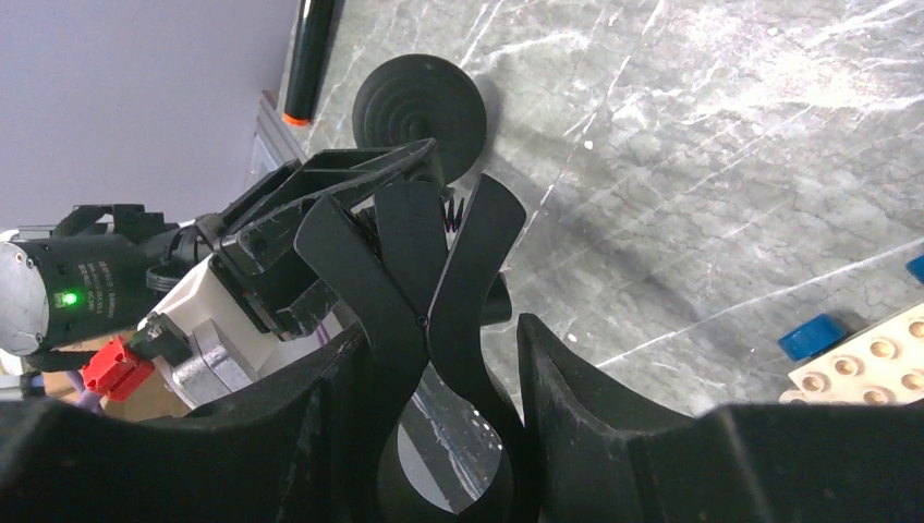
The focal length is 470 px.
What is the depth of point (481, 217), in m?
0.118
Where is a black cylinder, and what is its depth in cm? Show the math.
Pixel: (75, 293)
Endpoints: (72, 237), (81, 340)
Span in pixels = sqrt((81 - 72)^2 + (340 - 237)^2) = 103 px
True span ≈ 5.3 cm
Distance = focal length * true span / span in pixels = 470 * 5.3 / 103 = 24.2 cm
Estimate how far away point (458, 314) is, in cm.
12.2
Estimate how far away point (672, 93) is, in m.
0.288
